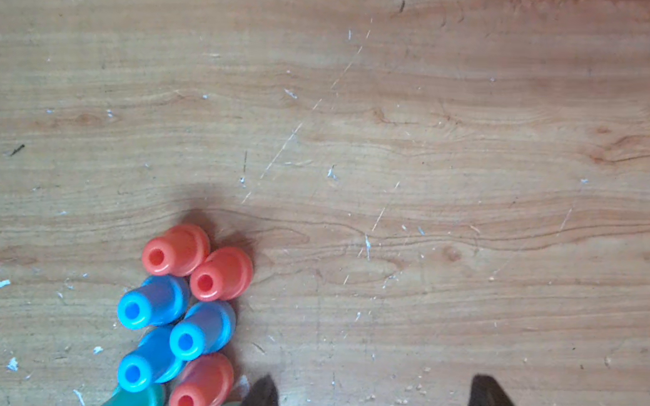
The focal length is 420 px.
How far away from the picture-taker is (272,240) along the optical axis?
0.815 ft

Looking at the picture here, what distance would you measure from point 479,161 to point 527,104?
0.04 metres

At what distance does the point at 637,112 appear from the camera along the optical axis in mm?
214

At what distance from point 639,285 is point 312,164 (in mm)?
191

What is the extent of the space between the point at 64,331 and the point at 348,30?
0.752 ft

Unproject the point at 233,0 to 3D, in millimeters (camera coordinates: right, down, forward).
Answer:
(-53, -114, 251)

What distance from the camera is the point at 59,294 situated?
268 millimetres

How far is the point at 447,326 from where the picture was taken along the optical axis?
0.763ft

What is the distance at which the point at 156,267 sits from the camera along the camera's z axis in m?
0.22

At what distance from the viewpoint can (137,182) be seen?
261 mm

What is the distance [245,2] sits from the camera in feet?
0.82

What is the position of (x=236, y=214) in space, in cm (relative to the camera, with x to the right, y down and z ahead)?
(-4.9, 0.5, 25.1)

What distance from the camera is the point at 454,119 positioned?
23.1cm

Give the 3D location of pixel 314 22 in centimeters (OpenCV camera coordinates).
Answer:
(-0.5, -10.0, 24.3)

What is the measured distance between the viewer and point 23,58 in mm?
272

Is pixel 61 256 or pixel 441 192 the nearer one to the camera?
pixel 441 192

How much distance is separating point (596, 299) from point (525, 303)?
38 mm

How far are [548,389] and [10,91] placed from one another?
0.35 meters

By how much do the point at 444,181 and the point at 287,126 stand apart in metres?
0.10

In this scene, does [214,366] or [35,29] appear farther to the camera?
[35,29]
